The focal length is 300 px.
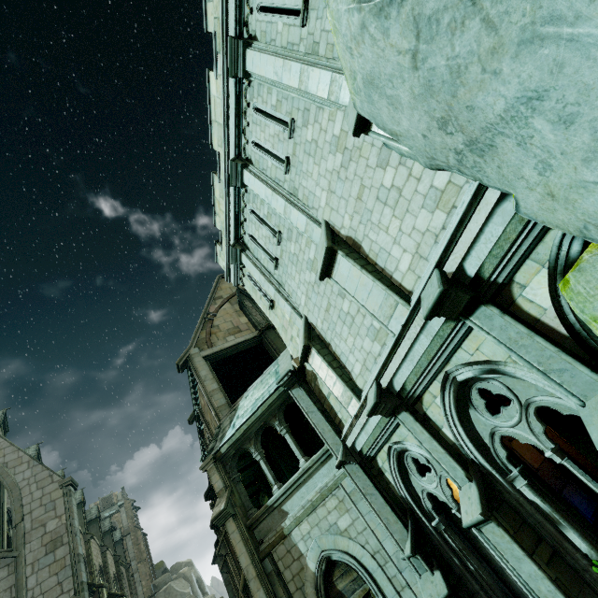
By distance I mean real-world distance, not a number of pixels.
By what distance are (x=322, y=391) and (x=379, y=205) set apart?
21.4 feet

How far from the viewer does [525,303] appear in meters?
4.30

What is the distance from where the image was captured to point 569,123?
2531mm

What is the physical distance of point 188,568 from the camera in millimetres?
49406

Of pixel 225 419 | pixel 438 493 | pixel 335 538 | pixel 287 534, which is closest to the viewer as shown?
pixel 438 493

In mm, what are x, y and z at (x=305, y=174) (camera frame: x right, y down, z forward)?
(163, -3341, 8008)

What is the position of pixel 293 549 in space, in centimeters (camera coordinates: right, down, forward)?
(-16, 764, 911)

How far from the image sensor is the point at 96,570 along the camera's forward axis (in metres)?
31.6

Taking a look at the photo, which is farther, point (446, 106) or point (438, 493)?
point (438, 493)

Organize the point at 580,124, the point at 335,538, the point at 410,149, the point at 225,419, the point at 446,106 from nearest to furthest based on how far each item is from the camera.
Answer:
the point at 580,124 < the point at 446,106 < the point at 410,149 < the point at 335,538 < the point at 225,419

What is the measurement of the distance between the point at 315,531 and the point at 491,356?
25.5 ft

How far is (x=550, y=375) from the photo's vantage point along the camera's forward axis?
4062 mm

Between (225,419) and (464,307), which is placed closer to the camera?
(464,307)

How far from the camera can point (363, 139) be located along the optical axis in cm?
598

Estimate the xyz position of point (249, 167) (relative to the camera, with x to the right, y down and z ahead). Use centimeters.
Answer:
(-167, -447, 1018)

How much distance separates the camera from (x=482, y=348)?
16.5 feet

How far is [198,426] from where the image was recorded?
20078 millimetres

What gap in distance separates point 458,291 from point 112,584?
48935 millimetres

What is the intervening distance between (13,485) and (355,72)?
21.5 metres

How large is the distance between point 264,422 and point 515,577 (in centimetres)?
777

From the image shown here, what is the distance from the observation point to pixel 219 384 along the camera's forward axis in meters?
14.8

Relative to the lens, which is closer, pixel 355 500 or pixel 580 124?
pixel 580 124

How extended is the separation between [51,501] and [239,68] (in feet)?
65.2
